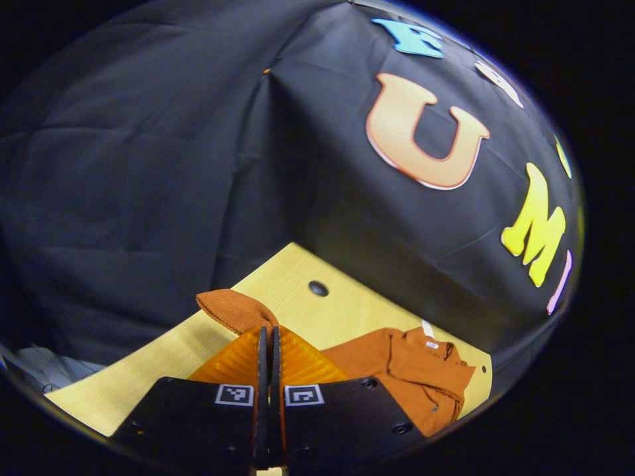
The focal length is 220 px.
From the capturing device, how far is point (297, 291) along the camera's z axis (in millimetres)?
421

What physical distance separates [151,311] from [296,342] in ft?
2.224

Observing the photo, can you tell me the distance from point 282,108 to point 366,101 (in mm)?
224

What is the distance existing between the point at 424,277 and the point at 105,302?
37.14 inches

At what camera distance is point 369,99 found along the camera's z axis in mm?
418

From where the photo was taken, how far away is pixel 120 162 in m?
0.291

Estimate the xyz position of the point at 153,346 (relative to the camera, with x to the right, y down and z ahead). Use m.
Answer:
(-0.192, 0.156, 0.168)

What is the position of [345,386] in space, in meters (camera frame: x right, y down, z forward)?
(0.015, 0.065, 0.063)

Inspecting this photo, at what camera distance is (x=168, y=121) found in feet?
1.075

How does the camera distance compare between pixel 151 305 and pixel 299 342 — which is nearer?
pixel 299 342

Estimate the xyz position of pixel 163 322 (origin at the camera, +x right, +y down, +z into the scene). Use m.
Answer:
(-0.515, 0.338, 0.531)

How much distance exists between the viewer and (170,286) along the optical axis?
0.528 meters

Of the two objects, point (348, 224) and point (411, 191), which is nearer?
point (411, 191)

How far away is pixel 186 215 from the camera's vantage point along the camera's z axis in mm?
482

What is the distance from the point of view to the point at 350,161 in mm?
480

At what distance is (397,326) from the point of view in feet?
1.554

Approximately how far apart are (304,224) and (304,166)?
18.0 cm

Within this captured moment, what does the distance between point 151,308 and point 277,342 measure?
663 millimetres

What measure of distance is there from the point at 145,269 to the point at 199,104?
53.5 centimetres

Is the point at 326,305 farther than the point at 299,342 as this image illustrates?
Yes

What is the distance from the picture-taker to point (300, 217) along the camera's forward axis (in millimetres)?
589
